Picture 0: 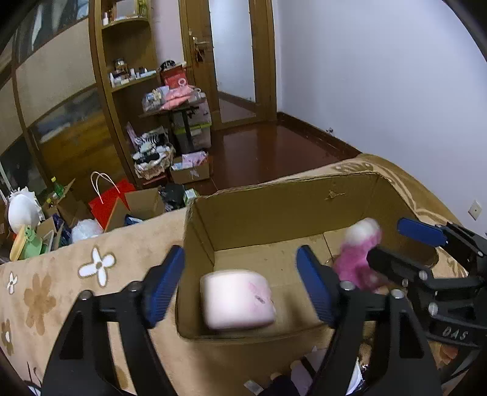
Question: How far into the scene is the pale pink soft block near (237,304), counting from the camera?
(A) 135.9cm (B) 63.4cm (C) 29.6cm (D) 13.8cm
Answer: (D) 13.8cm

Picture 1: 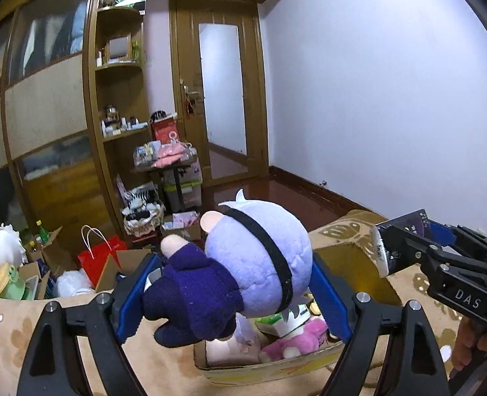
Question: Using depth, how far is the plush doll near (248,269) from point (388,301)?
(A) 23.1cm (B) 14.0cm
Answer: (A) 23.1cm

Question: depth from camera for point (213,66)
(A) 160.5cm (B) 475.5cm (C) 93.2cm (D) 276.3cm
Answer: (A) 160.5cm

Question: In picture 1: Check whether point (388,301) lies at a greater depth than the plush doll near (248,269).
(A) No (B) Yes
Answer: (B) Yes

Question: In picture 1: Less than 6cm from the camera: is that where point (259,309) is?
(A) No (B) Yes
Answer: (A) No

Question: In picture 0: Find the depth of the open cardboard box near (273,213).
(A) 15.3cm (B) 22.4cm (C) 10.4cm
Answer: (B) 22.4cm

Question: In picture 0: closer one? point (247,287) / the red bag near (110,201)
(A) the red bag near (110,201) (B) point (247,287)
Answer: (B) point (247,287)

